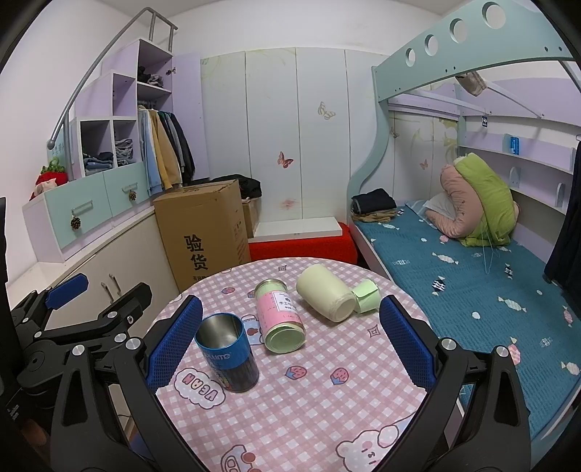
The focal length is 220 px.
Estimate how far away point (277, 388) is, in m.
0.27
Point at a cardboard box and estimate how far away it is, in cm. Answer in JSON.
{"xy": [251, 207], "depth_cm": 158.0}
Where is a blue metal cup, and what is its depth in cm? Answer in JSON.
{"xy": [220, 338], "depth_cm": 26.0}
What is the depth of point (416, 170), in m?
1.69
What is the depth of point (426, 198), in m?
1.79
